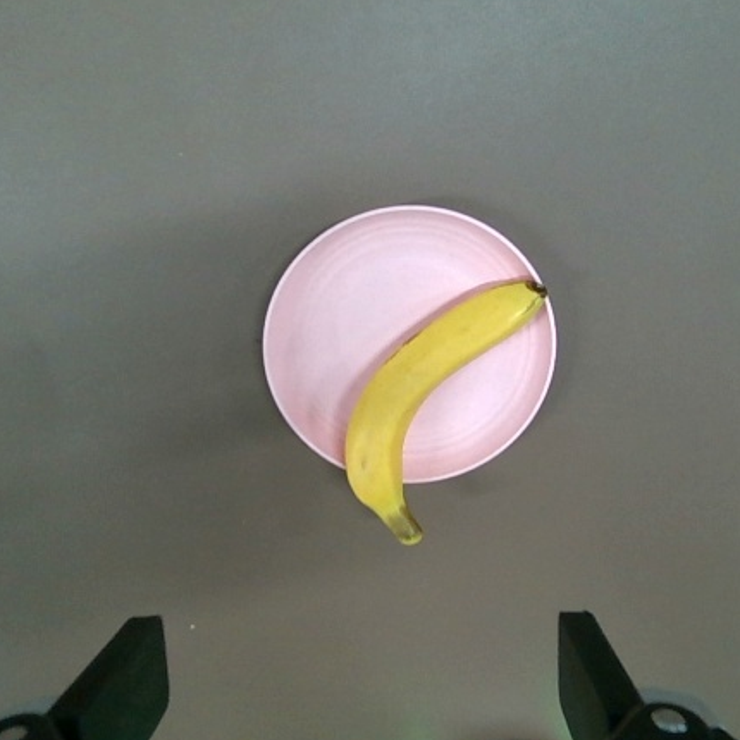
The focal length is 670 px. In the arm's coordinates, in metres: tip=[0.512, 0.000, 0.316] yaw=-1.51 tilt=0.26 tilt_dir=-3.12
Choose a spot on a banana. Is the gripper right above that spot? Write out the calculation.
Banana: at (481, 320)
Spot straight below the gripper: (389, 302)
Gap right in the picture ≈ 0.059 m
Gap up in the picture ≈ -0.005 m
Picture right, in the arm's axes = (cos(yaw), sin(yaw)) = (cos(-1.51), sin(-1.51)) = (0.061, -0.998)
Picture up, in the arm's axes = (-sin(yaw), cos(yaw)) = (0.998, 0.061)
Move = gap right · picture right + gap up · picture up = 0.059 · (0.061, -0.998) + (-0.005) · (0.998, 0.061) = (-0.001, -0.059) m
New position = tip + move = (0.512, 0.000) + (-0.001, -0.059) = (0.511, -0.059) m
Length of the move = √((-0.001)² + (-0.059)²) = 0.059 m
Lined up (within 0.02 m)? 0.059 ≥ 0.02, so no
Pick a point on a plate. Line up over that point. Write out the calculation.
Plate: at (389, 267)
Spot straight below the gripper: (389, 302)
Gap right in the picture ≈ 0.000 m
Gap up in the picture ≈ 0.024 m
Picture right, in the arm's axes = (cos(yaw), sin(yaw)) = (cos(-1.51), sin(-1.51)) = (0.061, -0.998)
Picture up, in the arm's axes = (-sin(yaw), cos(yaw)) = (0.998, 0.061)
Move = gap right · picture right + gap up · picture up = 0.000 · (0.061, -0.998) + 0.024 · (0.998, 0.061) = (0.024, 0.001) m
New position = tip + move = (0.512, 0.000) + (0.024, 0.001) = (0.536, 0.001) m
Length of the move = √(0.024² + 0.001²) = 0.024 m
Lined up before the move (within 0.02 m)? 0.024 ≥ 0.02, so no
